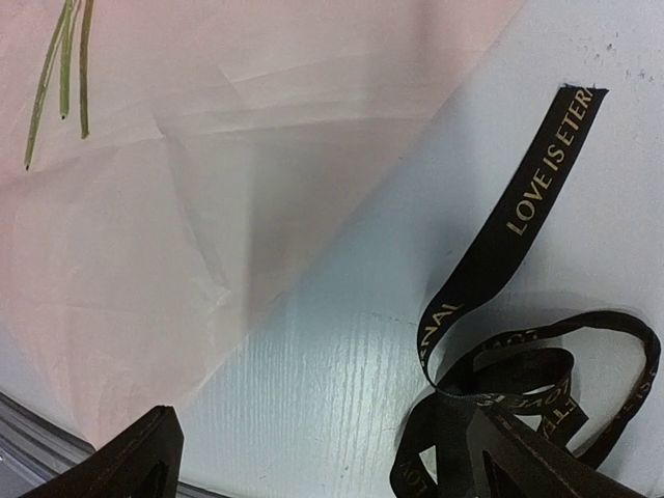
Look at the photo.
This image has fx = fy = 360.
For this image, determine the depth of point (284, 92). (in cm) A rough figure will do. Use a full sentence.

The camera depth at point (284, 92) is 17 centimeters.

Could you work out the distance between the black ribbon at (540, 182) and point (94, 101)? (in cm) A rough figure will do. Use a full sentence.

The direct distance between the black ribbon at (540, 182) and point (94, 101) works out to 27 centimeters.

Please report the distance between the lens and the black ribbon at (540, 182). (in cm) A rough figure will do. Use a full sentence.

From the lens, the black ribbon at (540, 182) is about 15 centimeters away.

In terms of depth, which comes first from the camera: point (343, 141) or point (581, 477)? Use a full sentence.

In this photo, of point (343, 141) and point (581, 477), the one closer to the camera is point (581, 477).

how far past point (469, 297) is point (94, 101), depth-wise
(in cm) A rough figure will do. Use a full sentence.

The distance from the camera to point (94, 101) exceeds that to point (469, 297) by 4 centimeters.

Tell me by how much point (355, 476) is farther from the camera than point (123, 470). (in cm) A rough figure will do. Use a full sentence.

Along the optical axis, point (355, 476) is offset behind point (123, 470) by 12 centimeters.

